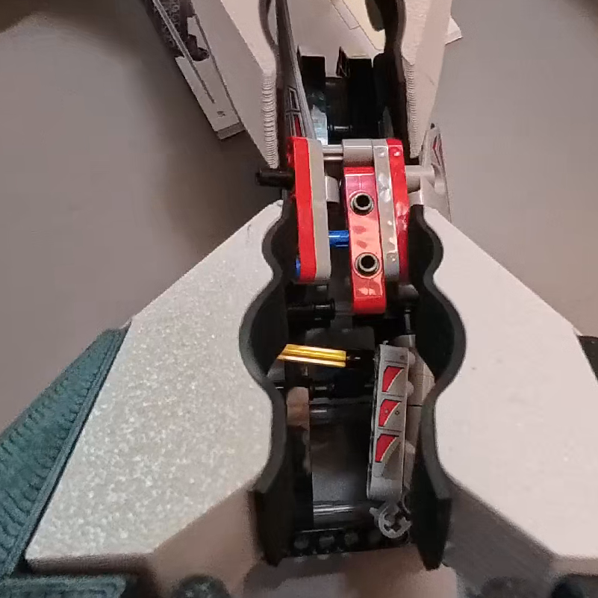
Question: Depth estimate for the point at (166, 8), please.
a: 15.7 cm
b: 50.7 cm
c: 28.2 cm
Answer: c: 28.2 cm

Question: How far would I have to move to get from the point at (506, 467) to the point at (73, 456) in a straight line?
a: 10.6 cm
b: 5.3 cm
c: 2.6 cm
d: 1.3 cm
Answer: b: 5.3 cm

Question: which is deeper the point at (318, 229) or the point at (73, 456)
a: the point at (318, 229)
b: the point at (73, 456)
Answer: a: the point at (318, 229)

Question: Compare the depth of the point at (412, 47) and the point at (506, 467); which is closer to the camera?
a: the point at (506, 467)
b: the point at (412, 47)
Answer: a: the point at (506, 467)

